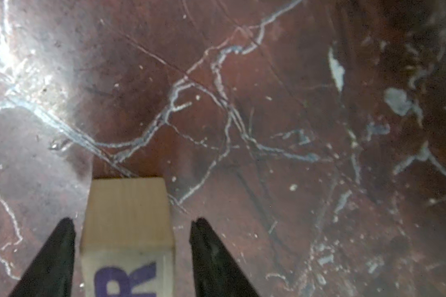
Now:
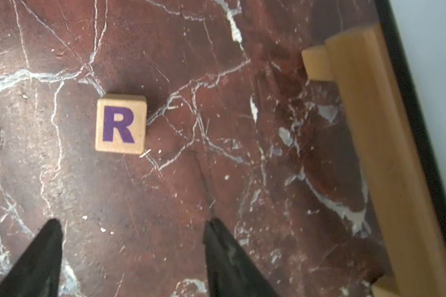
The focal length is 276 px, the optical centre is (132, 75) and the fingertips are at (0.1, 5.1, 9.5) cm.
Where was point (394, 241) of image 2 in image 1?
out of view
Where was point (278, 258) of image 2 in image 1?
[379, 266]
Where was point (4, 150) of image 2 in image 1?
out of view
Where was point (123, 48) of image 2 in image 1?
[57, 24]
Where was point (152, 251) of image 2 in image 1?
out of view
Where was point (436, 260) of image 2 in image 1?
out of view
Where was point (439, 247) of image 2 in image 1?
out of view
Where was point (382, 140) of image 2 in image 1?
out of view
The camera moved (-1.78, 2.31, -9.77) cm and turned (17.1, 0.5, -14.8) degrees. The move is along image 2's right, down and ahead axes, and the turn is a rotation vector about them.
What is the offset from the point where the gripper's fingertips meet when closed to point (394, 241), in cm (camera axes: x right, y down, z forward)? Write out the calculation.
Match in image 1: out of view, so can't triangulate
Depth ≈ 14.0 cm
Right of the camera ≈ 13.3 cm
Down from the camera ≈ 7.9 cm
From the fingertips = (right, down, depth) - fingertips = (13.3, 7.9, 14.0) - (0.1, 5.1, 9.5) = (13.2, 2.8, 4.5) cm
If I closed now, would that point be between the fingertips? no
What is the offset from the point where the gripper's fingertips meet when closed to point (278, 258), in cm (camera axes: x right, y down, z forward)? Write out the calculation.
Match in image 1: (379, 266)
Lens distortion: small
With the camera's turn undone = (379, 266) rotated by (-17.1, -0.5, 14.8) degrees = (377, 513)
Parallax in y = 513 - 258 = 255 px
Pixels from centre = 513 - 75 = 438 px
Depth = (focal length * move down - pixels from centre * move ahead) / parallax = (276 * 2.31 - 438 * (-9.77)) / 255 = (637.56 - (-4279.26)) / 255 = 4916.82 / 255 = 19.3 cm
Right of the camera ≈ 10.2 cm
Down from the camera ≈ 12.0 cm
From the fingertips = (right, down, depth) - fingertips = (10.2, 12.0, 19.3) - (0.1, 5.1, 9.5) = (10.1, 6.9, 9.8) cm
If I closed now, would that point be between the fingertips? no
